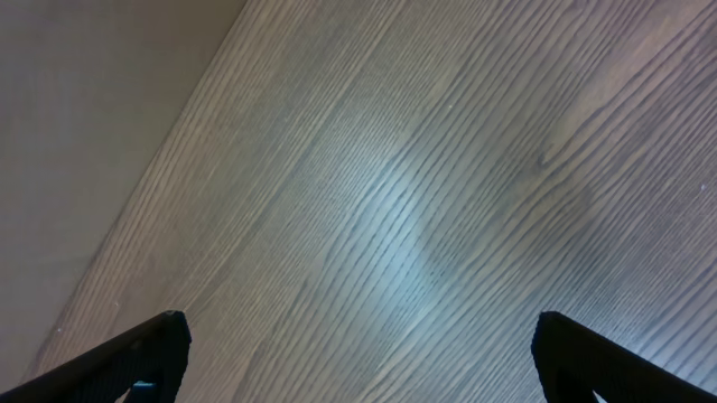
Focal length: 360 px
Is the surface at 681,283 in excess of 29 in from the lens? nope
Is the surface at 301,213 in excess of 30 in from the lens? nope
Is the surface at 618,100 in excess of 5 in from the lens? yep
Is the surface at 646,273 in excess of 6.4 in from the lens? yep
